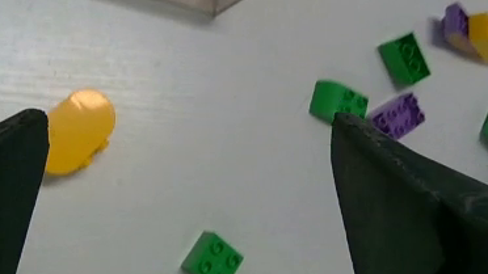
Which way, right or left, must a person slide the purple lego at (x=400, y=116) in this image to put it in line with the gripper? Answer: Left
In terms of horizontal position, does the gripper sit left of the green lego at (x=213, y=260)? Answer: Yes
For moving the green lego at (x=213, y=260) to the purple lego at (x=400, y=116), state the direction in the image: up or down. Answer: Up
